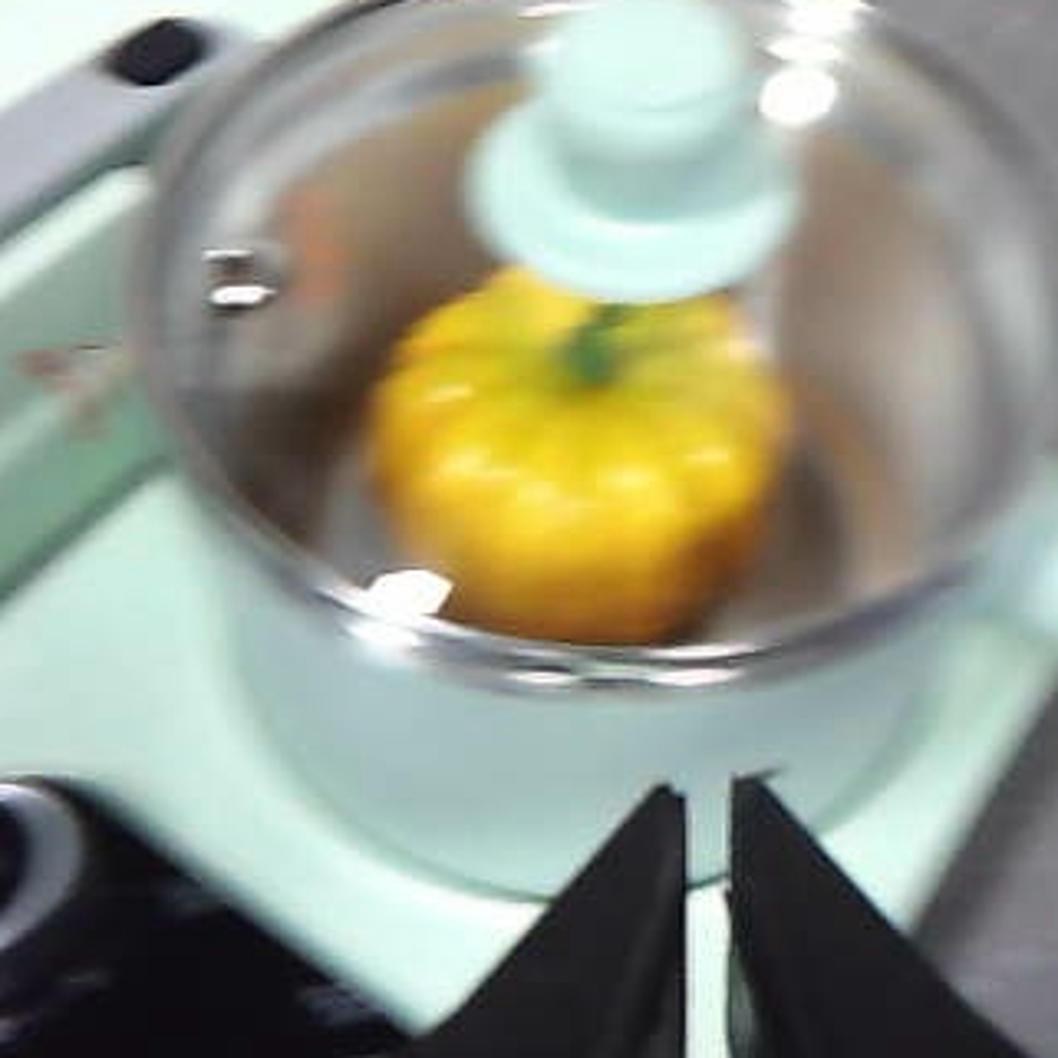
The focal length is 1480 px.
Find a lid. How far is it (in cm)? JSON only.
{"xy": [538, 258], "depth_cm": 22.4}
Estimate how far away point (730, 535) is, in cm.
28.3
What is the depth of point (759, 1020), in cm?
10.1
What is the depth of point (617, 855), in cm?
10.7
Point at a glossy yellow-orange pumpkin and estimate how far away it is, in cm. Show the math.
Location: (578, 449)
Opposite edges: (371, 430), (769, 488)
Size in pixels = sqrt((769 - 371)^2 + (488 - 430)^2) = 402 px
Physical size: about 7.7 cm
Distance = focal length * physical size / size in pixels = 1480 * 7.7 / 402 = 28.3 cm
